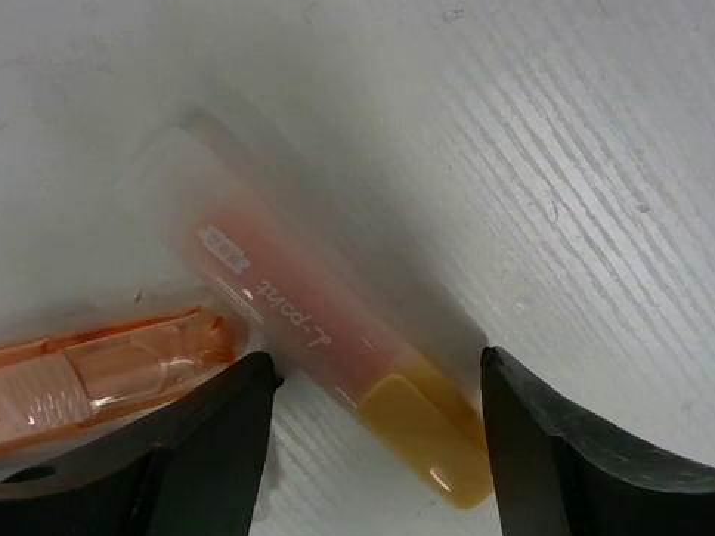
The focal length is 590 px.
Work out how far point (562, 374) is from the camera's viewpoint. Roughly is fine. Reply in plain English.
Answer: Roughly 15 cm from the viewpoint.
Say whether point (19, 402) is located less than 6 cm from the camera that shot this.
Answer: nope
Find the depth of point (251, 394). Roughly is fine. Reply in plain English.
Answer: I'd estimate 13 cm.
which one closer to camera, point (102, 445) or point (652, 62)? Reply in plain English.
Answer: It's point (102, 445).
